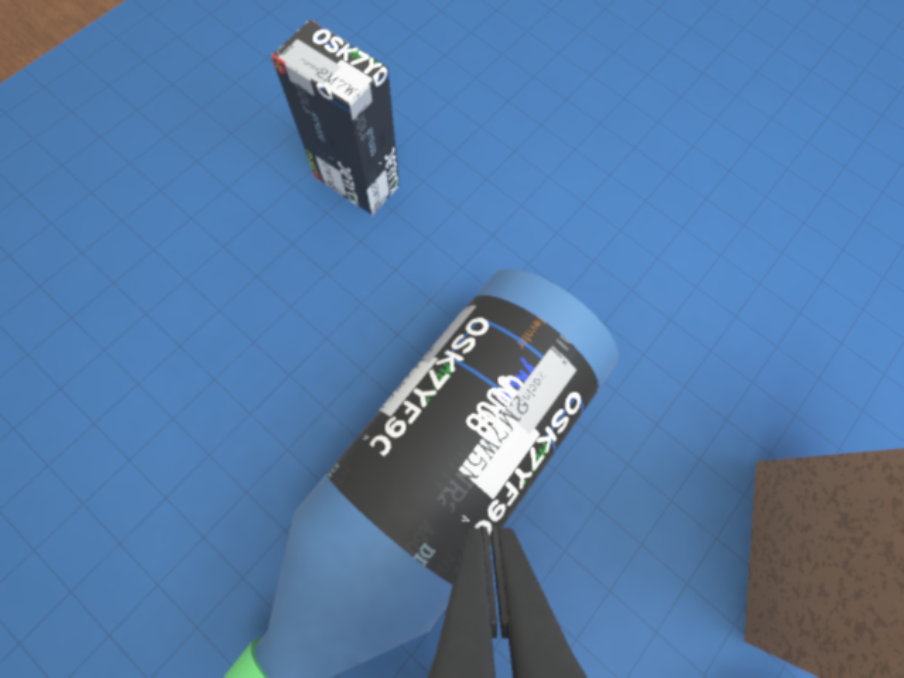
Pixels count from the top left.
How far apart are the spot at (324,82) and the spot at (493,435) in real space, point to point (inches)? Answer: 5.8
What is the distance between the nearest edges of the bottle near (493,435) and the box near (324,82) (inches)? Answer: 3.0
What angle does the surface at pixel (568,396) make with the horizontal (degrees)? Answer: 43
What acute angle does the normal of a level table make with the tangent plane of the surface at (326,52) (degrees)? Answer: 90
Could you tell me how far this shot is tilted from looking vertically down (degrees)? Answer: 17
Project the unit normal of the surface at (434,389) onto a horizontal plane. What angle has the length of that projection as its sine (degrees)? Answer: 34
